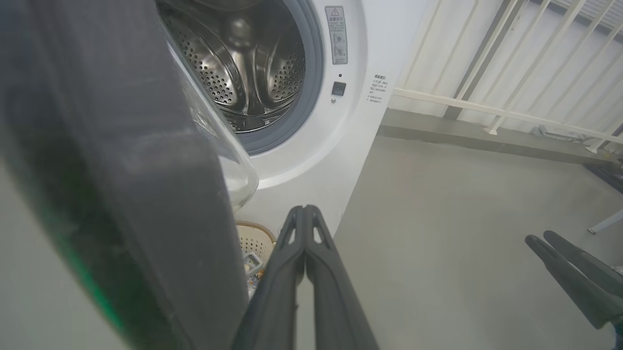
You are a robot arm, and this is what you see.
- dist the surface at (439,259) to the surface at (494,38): 1196 millimetres
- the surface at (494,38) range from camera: 1198 millimetres
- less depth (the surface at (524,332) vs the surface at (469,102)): the surface at (524,332)
